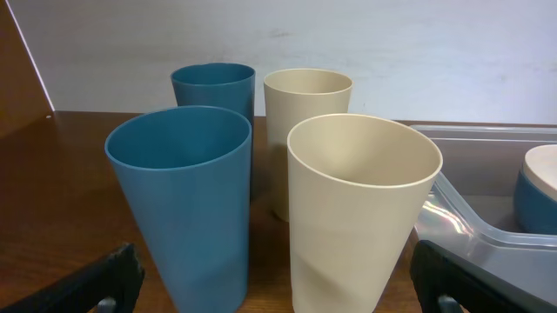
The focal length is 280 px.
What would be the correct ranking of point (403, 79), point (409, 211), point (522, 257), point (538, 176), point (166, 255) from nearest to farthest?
point (409, 211) < point (166, 255) < point (522, 257) < point (538, 176) < point (403, 79)

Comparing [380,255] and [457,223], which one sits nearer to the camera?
[380,255]

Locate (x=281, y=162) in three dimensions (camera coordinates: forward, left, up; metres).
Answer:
(0.305, -0.002, -0.005)

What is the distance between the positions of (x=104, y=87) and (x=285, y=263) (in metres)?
0.60

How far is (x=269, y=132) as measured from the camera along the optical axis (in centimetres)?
29.9

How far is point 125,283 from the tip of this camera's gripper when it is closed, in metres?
0.05

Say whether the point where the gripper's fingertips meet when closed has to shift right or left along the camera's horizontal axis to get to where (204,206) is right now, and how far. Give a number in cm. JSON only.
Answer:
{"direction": "left", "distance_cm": 4.3}

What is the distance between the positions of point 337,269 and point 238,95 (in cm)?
19.0

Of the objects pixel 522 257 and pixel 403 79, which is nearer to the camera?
pixel 522 257

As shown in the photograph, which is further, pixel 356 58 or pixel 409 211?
pixel 356 58

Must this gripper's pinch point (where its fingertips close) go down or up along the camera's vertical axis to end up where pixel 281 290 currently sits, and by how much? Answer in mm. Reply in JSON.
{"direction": "down", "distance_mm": 95}

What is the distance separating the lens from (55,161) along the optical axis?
469 millimetres

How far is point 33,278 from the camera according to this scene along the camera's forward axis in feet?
0.92

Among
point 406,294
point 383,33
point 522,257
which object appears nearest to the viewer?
point 522,257

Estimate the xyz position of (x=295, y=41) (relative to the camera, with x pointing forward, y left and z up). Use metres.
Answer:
(0.563, -0.032, 0.232)

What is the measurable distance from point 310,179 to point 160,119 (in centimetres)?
13.1

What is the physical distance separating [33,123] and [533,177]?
85.7 centimetres

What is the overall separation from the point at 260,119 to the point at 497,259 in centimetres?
47.9

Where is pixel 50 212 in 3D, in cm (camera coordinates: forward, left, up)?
(36.1, 29.5, -7.1)

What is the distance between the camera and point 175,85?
0.926 feet

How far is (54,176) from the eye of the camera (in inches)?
16.99

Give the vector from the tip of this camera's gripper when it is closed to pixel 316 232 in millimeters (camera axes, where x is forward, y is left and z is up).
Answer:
(63, -22, -9)

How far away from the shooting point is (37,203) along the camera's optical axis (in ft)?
1.23

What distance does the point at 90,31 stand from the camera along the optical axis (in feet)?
1.91

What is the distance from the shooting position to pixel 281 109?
26.7 centimetres

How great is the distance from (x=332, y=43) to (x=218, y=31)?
0.23 metres

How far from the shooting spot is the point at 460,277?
0.232 ft
